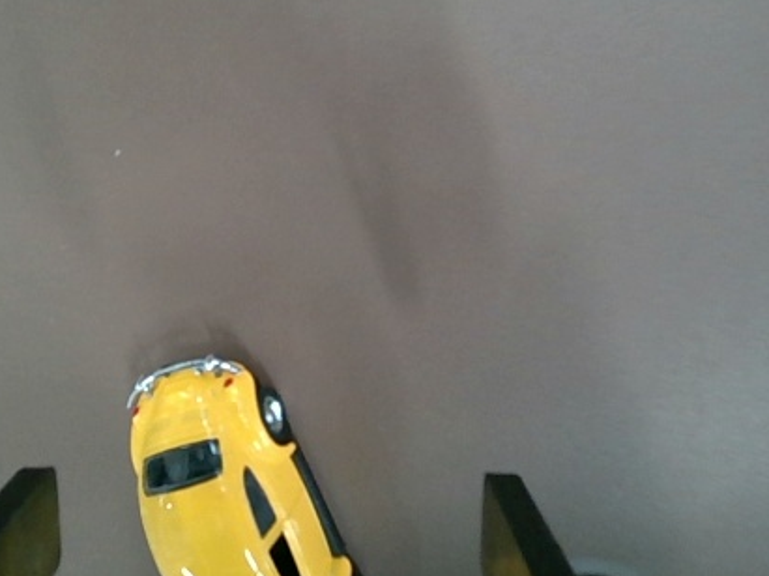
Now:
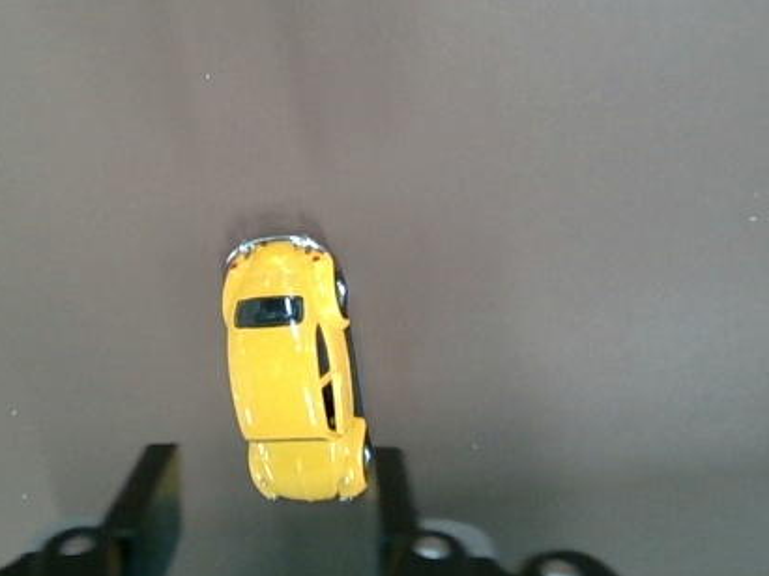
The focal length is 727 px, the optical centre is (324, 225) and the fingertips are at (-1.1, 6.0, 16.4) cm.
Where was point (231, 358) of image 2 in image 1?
[149, 535]
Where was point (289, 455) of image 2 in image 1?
out of view
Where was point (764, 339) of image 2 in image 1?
out of view
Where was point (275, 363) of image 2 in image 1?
[207, 530]
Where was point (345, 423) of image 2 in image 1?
out of view
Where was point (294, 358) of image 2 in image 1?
[225, 520]
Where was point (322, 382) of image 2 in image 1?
[268, 541]
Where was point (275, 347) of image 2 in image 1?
[203, 510]
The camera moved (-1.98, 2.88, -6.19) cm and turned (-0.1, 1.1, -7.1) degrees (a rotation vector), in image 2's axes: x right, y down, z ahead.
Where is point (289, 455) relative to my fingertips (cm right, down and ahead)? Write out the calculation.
Match in image 1: out of view, so can't triangulate
Depth ≈ 27.0 cm
Right of the camera = (x - centre x) * depth / focal length = (289 - 324) * 27.0 / 727 = -1.3 cm
Down from the camera = (y - centre y) * depth / focal length = (455 - 225) * 27.0 / 727 = 8.5 cm
From the fingertips = (right, down, depth) - fingertips = (-1.3, 8.5, 27.0) - (-1.1, 6.0, 16.4) = (-0.2, 2.5, 10.6) cm
Is that point where the fingertips would close? no
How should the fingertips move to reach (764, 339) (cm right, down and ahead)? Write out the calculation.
Match in image 1: out of view, so can't triangulate
Depth ≈ 25.5 cm
Right of the camera ≈ 15.6 cm
Down from the camera ≈ 4.0 cm
From the fingertips = (right, down, depth) - fingertips = (15.6, 4.0, 25.5) - (-1.1, 6.0, 16.4) = (16.7, -2.0, 9.1) cm
Is that point where the fingertips would close? no
